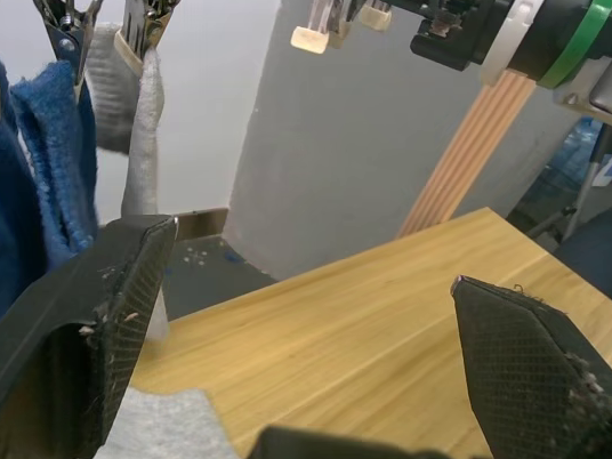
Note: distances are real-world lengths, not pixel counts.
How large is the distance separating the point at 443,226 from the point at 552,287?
12.3 cm

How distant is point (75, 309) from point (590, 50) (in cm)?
21.3

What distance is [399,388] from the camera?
0.33 m

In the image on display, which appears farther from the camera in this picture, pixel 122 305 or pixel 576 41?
pixel 576 41

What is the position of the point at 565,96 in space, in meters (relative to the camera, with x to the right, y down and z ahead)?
(0.117, -0.060, 0.207)

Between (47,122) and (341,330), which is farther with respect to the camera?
(341,330)

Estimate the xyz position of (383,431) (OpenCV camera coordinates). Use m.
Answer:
(0.051, 0.135, 0.299)

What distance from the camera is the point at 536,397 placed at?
0.245ft

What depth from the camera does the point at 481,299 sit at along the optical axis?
97 mm

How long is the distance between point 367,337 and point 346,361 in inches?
1.25

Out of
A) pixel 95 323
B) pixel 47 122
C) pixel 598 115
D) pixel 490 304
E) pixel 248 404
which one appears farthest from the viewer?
pixel 248 404

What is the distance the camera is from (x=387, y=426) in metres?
0.30

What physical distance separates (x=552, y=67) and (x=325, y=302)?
252 millimetres

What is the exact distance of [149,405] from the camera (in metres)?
0.29

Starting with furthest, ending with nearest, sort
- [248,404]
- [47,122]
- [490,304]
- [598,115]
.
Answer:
[248,404], [598,115], [47,122], [490,304]

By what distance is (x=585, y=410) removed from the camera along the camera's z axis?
0.215 ft

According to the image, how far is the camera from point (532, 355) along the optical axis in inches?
3.04

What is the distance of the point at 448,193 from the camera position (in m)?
0.56

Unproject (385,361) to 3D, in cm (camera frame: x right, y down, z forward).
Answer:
(6.1, 10.1, 34.7)

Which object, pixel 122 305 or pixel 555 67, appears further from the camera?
pixel 555 67

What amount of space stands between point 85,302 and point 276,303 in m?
0.33

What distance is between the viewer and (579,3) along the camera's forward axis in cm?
18.0
